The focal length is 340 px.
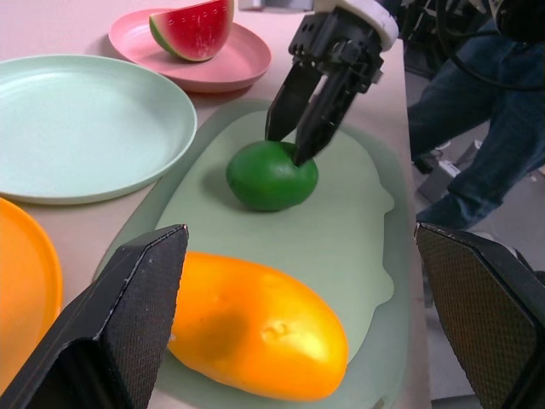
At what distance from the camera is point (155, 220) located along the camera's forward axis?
0.700 feet

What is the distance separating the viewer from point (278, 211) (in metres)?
0.234

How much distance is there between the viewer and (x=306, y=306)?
151 mm

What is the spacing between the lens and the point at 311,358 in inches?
5.49

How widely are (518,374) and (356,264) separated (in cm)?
16.0

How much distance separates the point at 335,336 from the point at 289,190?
10.2 cm

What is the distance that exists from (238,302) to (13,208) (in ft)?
0.441

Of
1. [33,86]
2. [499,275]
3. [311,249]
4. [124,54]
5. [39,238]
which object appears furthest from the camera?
[124,54]

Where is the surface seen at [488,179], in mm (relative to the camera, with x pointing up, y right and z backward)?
(77, 600, -915)

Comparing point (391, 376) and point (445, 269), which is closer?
point (445, 269)

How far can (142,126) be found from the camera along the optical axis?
276 mm

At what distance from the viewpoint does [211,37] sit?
355mm

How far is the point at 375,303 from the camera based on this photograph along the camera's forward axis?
0.203 m

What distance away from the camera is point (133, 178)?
234mm

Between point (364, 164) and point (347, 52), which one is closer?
point (347, 52)

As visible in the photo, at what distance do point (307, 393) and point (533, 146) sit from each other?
36.34 inches

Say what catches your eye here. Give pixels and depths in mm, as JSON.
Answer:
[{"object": "pink plate", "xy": [243, 64], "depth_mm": 377}, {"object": "red watermelon wedge", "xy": [194, 29], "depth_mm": 338}]

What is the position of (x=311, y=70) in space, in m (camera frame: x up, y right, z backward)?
(0.100, 0.029, -0.243)
